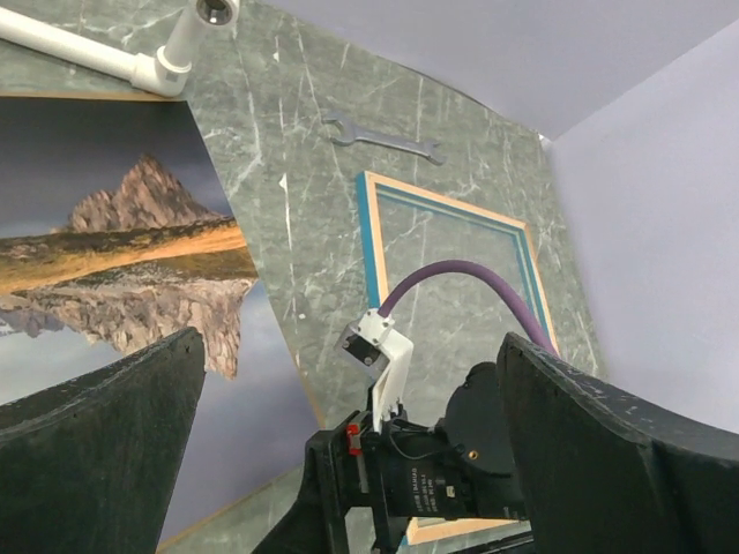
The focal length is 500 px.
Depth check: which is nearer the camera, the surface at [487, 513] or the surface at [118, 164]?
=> the surface at [487, 513]
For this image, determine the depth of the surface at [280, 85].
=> 25.1 in
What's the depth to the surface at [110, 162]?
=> 18.2 in
